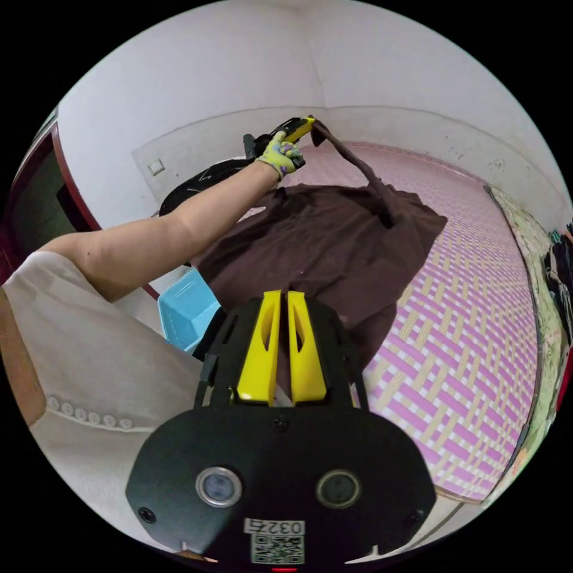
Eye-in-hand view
[INFO] the spot at pixel column 294, row 412 camera depth: 5 centimeters
